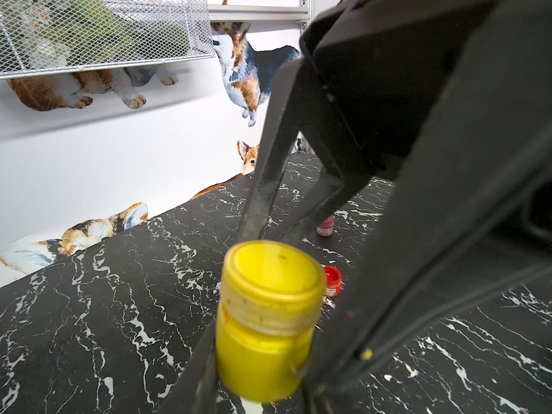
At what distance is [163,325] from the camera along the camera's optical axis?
1.112 feet

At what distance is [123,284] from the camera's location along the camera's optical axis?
1.328 ft

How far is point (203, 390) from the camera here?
0.068 m

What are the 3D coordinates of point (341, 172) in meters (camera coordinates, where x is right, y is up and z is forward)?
(0.031, 0.016, 0.113)

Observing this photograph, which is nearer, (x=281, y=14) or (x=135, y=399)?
(x=135, y=399)

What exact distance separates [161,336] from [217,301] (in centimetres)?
8.8

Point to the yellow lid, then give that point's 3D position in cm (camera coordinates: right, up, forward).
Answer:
[272, 279], at (-0.1, -2.0, 6.9)

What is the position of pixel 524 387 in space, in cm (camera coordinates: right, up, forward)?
(26.5, -18.1, 27.2)

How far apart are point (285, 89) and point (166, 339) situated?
0.355 meters

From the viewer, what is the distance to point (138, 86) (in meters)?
0.515

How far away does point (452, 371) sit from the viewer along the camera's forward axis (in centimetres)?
28.5

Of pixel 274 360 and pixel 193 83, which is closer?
pixel 274 360

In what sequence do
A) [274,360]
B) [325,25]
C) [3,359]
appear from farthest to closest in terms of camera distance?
[3,359] > [325,25] > [274,360]

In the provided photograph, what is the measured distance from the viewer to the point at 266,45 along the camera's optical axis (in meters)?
0.708

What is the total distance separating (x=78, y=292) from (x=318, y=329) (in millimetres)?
416

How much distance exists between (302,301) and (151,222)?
593mm

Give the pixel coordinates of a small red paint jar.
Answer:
[332, 282]

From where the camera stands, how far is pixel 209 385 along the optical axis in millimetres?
74

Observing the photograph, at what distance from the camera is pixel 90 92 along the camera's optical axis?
45.9cm
